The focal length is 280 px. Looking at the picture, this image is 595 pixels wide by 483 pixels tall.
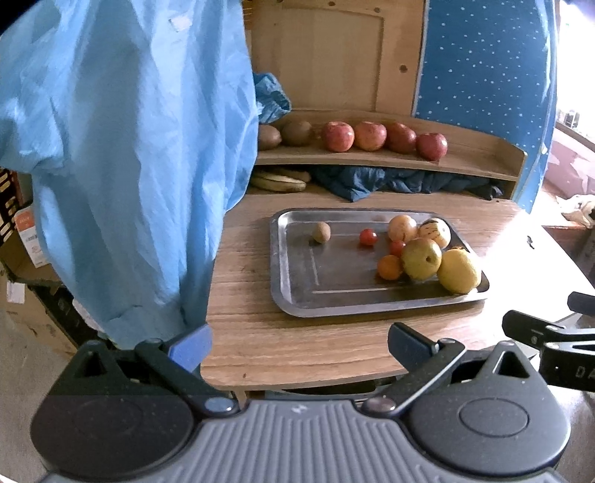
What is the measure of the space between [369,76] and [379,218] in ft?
1.000

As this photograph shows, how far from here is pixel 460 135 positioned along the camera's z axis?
0.532m

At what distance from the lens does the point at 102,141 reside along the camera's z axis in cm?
20.9

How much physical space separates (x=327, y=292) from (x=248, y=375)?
0.130m

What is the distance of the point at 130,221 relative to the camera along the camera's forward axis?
0.256 metres

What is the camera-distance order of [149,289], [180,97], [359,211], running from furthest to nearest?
[359,211] > [149,289] > [180,97]

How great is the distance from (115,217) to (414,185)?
20.12 inches

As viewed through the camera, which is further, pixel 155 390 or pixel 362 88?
pixel 362 88

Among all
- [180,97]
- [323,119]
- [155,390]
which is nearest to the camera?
[155,390]

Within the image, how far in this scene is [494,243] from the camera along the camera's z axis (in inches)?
15.83

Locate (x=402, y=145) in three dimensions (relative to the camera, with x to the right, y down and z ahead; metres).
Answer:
(0.202, -0.221, 0.485)

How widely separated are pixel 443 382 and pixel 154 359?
0.298 ft

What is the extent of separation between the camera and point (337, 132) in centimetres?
44.6

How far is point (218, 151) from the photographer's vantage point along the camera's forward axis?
33.3 cm

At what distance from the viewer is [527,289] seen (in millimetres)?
319

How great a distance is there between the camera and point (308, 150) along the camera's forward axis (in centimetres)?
47.2

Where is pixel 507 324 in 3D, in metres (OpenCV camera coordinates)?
(0.151, 0.048, 0.157)

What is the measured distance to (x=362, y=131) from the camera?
1.535 ft

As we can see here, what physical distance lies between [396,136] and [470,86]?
0.841 ft

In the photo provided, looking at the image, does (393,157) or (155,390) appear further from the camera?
(393,157)

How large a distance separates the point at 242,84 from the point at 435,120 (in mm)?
426

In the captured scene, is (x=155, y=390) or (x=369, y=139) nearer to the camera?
(x=155, y=390)

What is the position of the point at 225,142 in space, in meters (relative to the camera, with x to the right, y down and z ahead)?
(-0.107, -0.169, 0.370)
